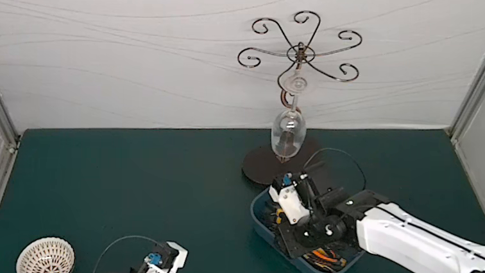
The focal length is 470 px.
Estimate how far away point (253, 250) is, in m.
1.04
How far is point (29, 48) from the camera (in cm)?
107.2
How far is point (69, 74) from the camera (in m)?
1.14
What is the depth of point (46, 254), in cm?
98.2
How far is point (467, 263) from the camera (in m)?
0.52
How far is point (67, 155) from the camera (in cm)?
120.4
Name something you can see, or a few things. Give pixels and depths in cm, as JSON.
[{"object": "black metal glass stand", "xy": [262, 168], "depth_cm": 115.2}, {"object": "white perforated bowl", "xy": [43, 263], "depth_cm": 97.4}, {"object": "clear wine glass", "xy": [289, 130], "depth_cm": 96.4}]
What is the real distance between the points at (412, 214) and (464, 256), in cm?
10.6
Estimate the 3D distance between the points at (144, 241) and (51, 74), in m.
0.71
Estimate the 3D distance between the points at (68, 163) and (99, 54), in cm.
29.0
